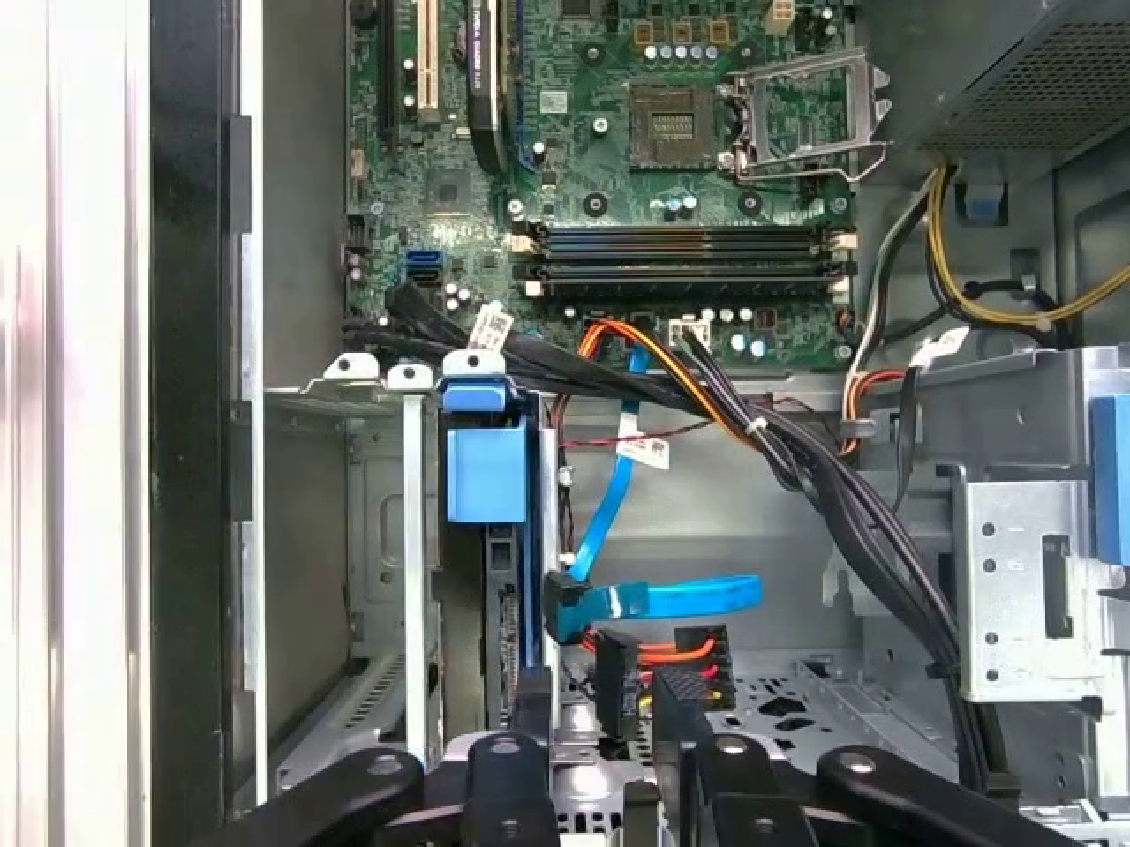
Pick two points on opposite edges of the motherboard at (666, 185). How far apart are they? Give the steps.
Actual span ~ 24.5 cm
Opposite edges: (348, 185), (851, 185)
Apparent span = 851 - 348 = 503 px
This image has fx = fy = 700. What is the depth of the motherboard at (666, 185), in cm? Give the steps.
Distance from the camera = focal length * actual span / apparent span = 700 * 24.5 / 503 = 34.1 cm
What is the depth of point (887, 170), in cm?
33.3
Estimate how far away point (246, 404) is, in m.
0.185
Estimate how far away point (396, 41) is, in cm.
33.4
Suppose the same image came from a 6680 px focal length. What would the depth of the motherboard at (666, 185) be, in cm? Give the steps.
Distance from the camera = focal length * actual span / apparent span = 6680 * 24.5 / 503 = 325.4 cm
